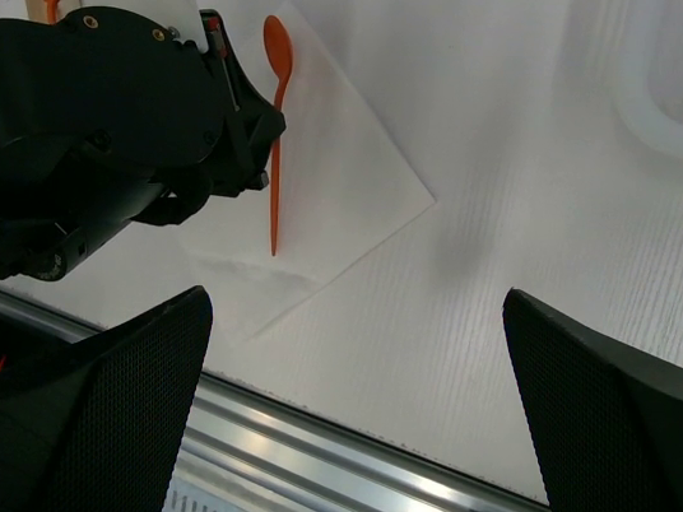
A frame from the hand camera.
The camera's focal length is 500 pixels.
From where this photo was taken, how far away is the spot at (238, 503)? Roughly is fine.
43 cm.
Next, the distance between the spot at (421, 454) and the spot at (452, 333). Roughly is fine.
10 cm.
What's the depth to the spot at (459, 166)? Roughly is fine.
34 cm.
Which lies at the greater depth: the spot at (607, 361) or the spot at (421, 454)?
The spot at (421, 454).
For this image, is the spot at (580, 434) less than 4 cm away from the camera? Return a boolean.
False
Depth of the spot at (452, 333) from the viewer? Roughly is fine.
35 cm.
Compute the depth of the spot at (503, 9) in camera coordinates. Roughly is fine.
33 cm.
